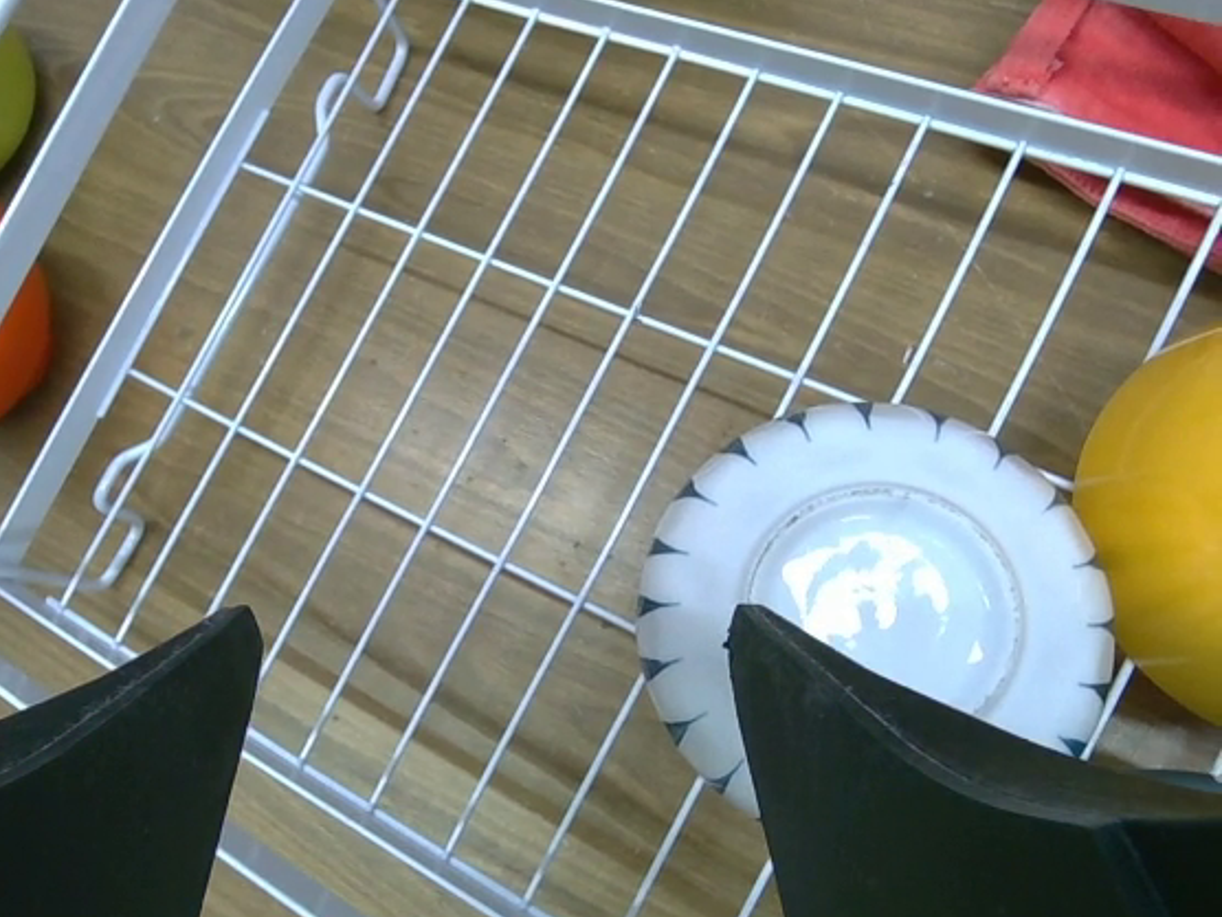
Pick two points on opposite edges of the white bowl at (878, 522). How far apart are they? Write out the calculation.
Actual span ≈ 10.0 cm
Opposite edges: (638, 636), (1092, 555)
Apparent span = √((1092 - 638)² + (636 - 555)²) = 461 px
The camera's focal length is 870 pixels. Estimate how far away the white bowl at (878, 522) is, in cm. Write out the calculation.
Depth = focal length · actual span / apparent span = 870 · 10.0 / 461 = 18.9 cm
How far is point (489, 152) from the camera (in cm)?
33.4
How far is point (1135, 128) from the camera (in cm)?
24.7
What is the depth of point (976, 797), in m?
0.069
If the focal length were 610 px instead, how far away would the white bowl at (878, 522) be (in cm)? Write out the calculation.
Depth = focal length · actual span / apparent span = 610 · 10.0 / 461 = 13.2 cm
